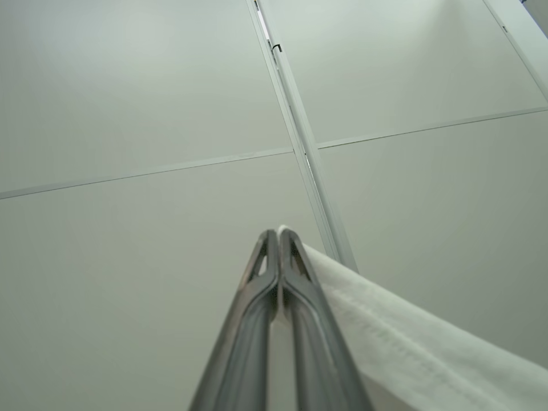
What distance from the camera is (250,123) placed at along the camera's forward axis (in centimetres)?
82.3

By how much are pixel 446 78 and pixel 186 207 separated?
105.0 centimetres

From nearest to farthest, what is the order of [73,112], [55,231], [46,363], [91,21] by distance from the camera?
1. [46,363]
2. [55,231]
3. [73,112]
4. [91,21]

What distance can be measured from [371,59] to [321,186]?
1.845 ft

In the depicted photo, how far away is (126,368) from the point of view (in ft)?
1.863

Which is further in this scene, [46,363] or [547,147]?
[547,147]

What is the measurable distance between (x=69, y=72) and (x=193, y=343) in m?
0.791

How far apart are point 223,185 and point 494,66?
1.220m

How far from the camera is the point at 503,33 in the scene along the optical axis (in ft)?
3.936

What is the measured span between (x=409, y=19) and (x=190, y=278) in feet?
4.196

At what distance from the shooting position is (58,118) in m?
0.731

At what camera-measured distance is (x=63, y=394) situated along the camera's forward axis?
53.5 centimetres

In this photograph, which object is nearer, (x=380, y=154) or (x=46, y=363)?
(x=46, y=363)

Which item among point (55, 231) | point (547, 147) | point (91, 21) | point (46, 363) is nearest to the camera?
point (46, 363)

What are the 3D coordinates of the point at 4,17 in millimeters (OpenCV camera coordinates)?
(-787, -549, 809)

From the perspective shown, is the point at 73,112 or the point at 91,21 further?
the point at 91,21

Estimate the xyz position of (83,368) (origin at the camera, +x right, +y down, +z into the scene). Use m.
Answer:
(-0.390, 0.333, 0.556)

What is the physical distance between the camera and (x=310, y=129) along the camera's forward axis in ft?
2.826

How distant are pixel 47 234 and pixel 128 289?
0.729 ft

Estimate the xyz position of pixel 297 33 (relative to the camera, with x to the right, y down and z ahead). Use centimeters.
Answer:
(8.2, -60.2, 99.5)

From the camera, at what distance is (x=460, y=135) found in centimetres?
95.1

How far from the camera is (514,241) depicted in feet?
2.710

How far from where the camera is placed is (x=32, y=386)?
1.740ft
